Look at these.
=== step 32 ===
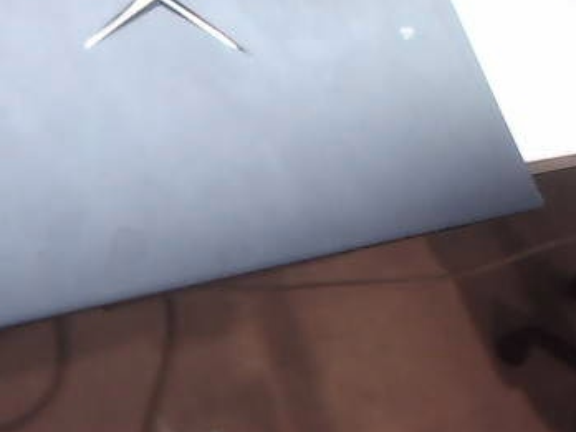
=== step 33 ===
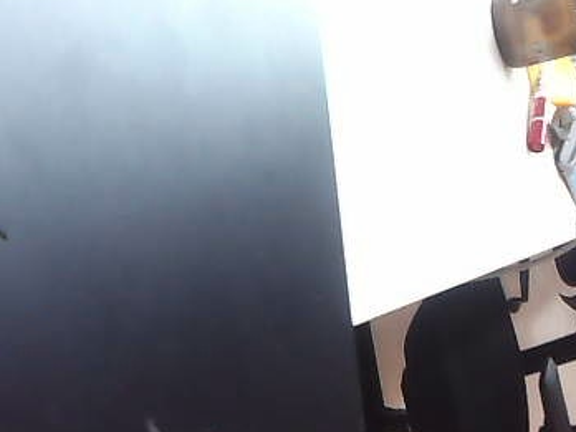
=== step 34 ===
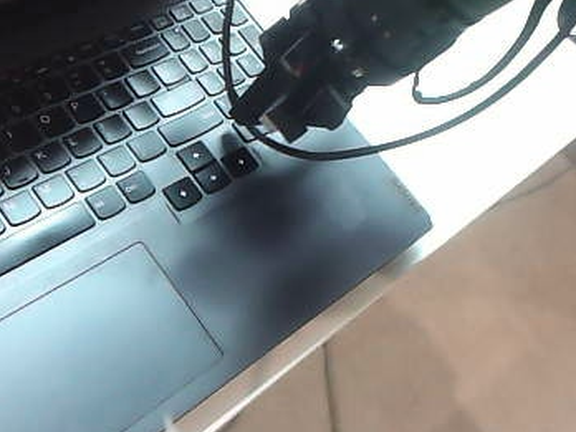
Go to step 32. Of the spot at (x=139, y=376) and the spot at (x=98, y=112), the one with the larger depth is the spot at (x=139, y=376).
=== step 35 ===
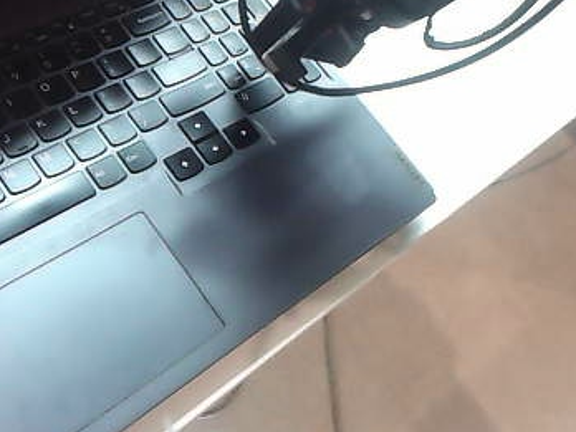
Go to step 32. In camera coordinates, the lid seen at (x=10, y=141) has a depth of 19.2 centimetres.
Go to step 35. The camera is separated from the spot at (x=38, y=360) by 35.0 centimetres.
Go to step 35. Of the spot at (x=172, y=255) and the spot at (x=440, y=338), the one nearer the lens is the spot at (x=172, y=255).
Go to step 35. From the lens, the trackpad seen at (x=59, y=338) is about 35.7 centimetres away.
